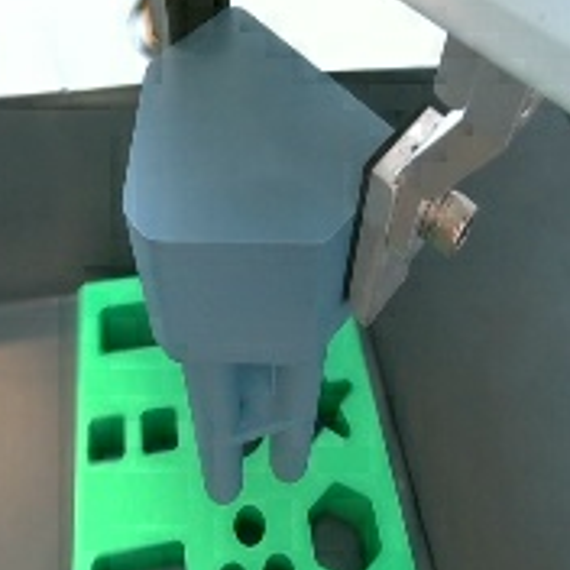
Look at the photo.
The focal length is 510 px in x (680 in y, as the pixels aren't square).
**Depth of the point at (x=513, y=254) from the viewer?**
414 mm

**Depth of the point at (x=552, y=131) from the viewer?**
417 mm

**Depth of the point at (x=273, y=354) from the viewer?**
139 mm

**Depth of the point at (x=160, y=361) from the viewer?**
401 mm

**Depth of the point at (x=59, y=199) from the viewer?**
429 mm

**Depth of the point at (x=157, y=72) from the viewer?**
132 mm

